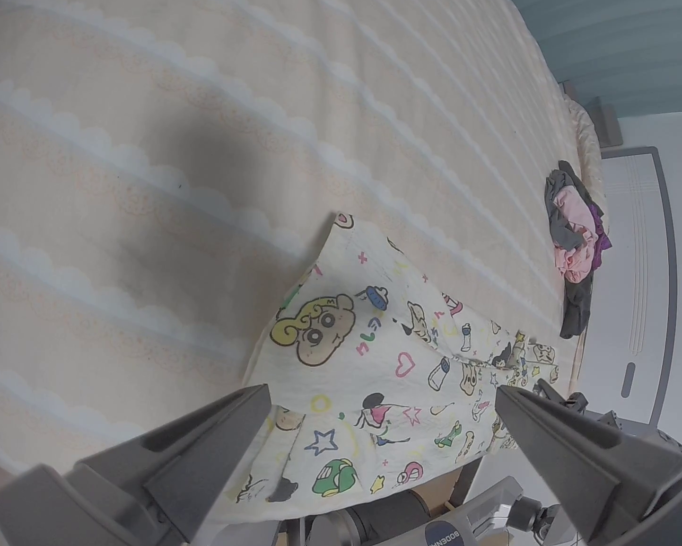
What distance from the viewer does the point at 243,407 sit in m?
0.08

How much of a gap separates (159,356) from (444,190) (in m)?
0.29

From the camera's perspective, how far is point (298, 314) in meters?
0.14

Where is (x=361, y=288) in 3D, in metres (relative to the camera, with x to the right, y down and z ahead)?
(0.014, 0.011, 0.167)

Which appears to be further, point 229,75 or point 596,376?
point 596,376

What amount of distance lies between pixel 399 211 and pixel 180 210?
0.567 feet

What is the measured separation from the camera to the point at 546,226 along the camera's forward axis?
1.461ft

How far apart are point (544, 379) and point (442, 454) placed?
0.32 metres

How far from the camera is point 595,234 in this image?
0.46 meters

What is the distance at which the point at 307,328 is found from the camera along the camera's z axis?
0.472 ft

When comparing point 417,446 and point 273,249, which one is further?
point 417,446

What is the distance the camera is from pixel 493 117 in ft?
1.01

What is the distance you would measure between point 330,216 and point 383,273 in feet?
0.19

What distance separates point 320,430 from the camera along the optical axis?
161mm

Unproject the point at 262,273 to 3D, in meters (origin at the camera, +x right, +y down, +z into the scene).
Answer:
(-0.052, 0.000, 0.161)

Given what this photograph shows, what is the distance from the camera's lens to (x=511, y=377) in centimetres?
30.7

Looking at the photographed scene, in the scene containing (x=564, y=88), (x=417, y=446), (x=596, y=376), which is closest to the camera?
(x=417, y=446)

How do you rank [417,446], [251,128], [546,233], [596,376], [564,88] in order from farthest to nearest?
[564,88]
[596,376]
[546,233]
[417,446]
[251,128]

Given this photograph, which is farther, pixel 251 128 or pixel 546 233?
pixel 546 233

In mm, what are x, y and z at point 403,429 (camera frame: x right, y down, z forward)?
(50, 135, 185)

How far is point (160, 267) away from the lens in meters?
0.13

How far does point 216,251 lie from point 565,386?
50.32 inches

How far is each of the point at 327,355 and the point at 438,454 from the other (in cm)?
23.1
